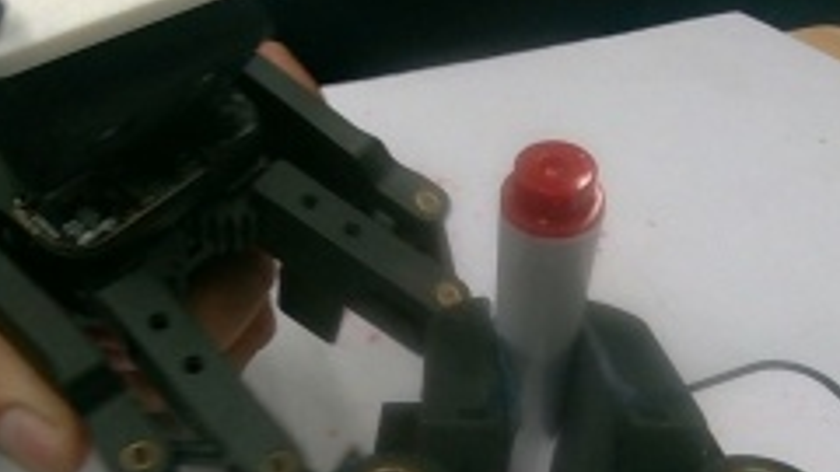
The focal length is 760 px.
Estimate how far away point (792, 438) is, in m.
0.232
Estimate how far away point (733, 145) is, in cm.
37.9
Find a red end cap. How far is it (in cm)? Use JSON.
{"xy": [554, 194], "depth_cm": 7.9}
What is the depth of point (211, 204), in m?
0.158
